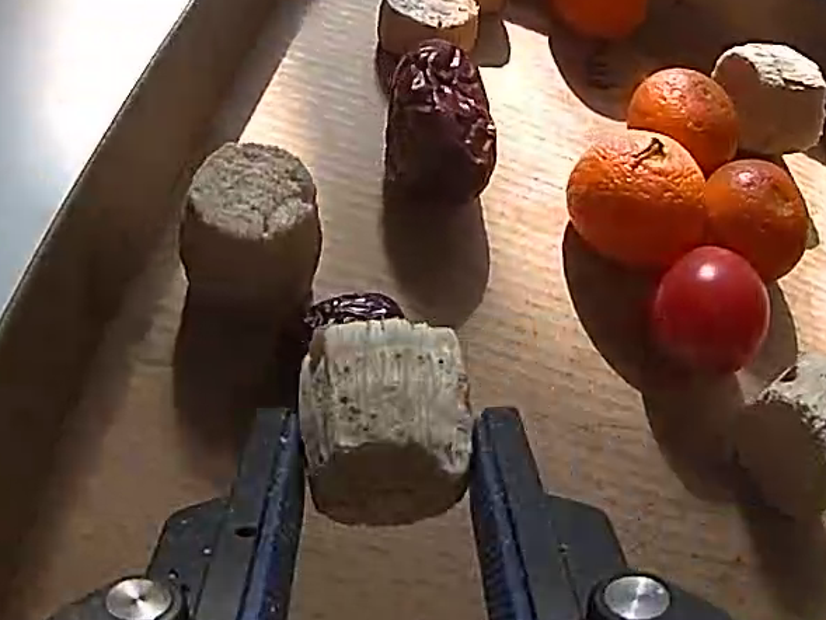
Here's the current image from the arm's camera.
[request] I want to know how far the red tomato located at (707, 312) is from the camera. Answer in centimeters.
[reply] Estimated at 18.2 cm.
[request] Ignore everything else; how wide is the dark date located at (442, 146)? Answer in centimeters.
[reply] It's about 2.5 cm across.
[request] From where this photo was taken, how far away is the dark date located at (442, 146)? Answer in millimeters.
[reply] 191 mm from the camera.
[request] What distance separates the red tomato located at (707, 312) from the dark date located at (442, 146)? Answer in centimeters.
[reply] About 7.0 cm.
